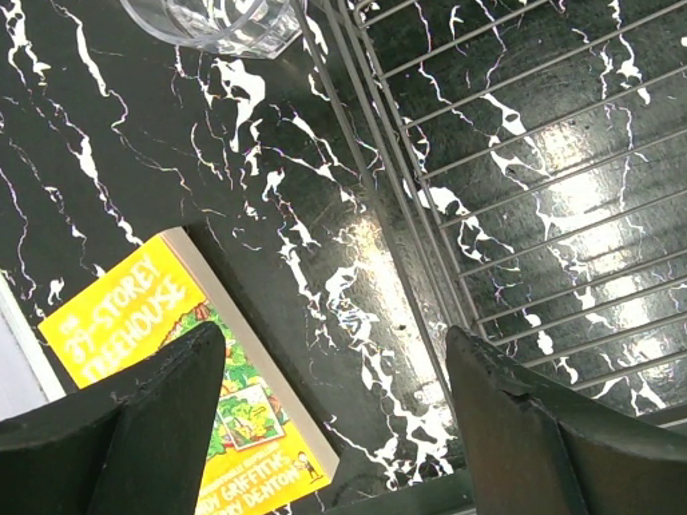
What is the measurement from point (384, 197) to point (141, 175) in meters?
0.168

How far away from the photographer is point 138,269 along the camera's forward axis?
1.117ft

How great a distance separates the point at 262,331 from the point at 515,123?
210 mm

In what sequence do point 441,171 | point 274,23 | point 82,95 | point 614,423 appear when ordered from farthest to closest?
point 82,95 → point 441,171 → point 274,23 → point 614,423

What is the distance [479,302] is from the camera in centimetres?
32.6

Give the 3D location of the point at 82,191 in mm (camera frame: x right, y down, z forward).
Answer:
(-185, -46, 368)

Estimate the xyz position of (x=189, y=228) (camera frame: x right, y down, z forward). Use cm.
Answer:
(-10.6, -2.0, 35.7)

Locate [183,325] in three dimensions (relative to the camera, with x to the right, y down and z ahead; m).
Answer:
(-0.105, 0.045, 0.342)

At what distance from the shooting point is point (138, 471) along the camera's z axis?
85 mm

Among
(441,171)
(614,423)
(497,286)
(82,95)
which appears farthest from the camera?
(82,95)

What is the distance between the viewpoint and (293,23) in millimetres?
305

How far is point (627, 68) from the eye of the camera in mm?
288

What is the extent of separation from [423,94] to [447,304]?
0.130 meters

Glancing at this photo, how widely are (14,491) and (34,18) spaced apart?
39.5 centimetres

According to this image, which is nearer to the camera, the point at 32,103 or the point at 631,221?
the point at 631,221

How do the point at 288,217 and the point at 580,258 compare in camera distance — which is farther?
the point at 288,217

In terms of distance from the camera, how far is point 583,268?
31.1cm

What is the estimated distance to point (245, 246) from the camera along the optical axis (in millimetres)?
351

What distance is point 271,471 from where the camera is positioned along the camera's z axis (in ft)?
1.145

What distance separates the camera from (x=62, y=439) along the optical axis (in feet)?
0.211

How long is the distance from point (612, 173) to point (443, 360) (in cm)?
15.2

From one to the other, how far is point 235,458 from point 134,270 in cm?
14.4

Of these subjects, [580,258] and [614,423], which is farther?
[580,258]
